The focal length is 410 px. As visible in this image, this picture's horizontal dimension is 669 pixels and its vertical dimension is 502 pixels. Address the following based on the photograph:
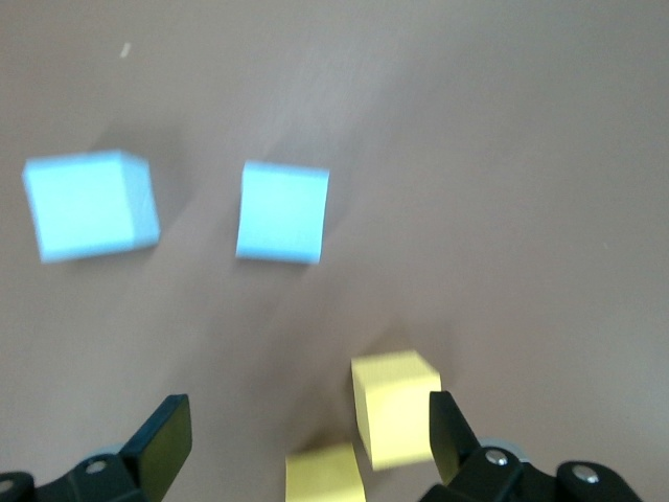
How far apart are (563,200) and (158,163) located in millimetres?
359

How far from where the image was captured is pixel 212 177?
0.333 metres

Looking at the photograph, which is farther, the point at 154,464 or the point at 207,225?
the point at 207,225

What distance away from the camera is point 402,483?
1.258ft

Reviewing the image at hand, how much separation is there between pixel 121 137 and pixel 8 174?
0.091m

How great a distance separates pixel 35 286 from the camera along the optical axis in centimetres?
32.5

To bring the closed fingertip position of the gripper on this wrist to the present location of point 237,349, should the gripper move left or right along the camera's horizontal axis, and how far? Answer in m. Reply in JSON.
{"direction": "left", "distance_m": 0.075}

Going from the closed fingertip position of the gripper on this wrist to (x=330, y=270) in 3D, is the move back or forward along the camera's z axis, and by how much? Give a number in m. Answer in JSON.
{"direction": "forward", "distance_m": 0.189}

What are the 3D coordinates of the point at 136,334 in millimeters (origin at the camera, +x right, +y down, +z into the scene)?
(-169, 68, 338)

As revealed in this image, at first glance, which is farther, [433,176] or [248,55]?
[433,176]

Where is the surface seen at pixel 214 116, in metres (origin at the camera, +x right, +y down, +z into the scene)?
(-0.099, -0.111, 0.328)

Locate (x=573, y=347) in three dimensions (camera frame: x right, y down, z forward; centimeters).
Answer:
(23.0, 9.2, 39.0)

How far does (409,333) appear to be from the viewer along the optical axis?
1.205ft

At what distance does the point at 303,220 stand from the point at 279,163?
0.248 feet

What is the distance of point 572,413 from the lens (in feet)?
1.305

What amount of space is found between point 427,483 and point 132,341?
11.89 inches

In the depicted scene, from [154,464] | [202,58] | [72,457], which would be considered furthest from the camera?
[72,457]

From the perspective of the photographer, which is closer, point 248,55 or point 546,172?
point 248,55

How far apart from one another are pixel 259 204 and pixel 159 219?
104 mm

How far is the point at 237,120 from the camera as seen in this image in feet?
1.083

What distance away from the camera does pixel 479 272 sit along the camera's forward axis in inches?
14.54

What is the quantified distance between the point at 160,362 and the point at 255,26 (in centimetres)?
28.9

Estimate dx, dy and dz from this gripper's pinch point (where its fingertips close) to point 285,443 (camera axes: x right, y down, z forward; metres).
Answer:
(-0.035, 0.113, 0.201)

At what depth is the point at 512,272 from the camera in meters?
0.373

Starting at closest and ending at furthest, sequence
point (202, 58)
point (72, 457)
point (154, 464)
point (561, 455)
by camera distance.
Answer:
point (154, 464) < point (202, 58) < point (72, 457) < point (561, 455)

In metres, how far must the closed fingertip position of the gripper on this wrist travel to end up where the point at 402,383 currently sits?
0.166

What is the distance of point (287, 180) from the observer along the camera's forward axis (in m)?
0.283
